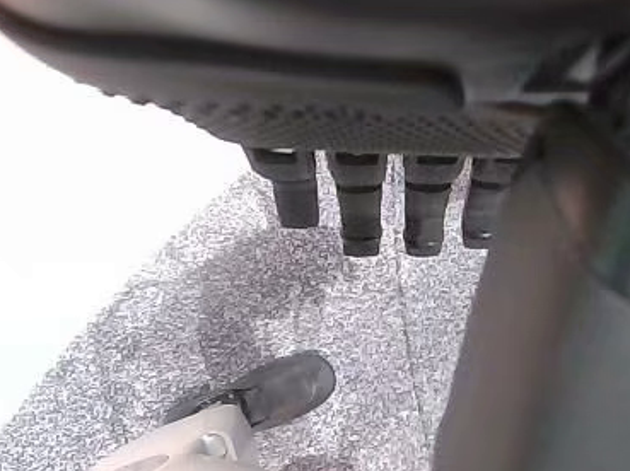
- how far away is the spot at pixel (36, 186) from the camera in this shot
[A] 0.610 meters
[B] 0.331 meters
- A
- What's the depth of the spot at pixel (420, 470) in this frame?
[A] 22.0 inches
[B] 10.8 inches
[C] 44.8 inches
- A
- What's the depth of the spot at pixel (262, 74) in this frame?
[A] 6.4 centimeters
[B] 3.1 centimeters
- A
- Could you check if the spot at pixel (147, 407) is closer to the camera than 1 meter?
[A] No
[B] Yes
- B
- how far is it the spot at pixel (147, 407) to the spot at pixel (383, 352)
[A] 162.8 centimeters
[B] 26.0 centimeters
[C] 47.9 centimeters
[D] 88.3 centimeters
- B
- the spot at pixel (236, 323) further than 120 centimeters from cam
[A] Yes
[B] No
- B
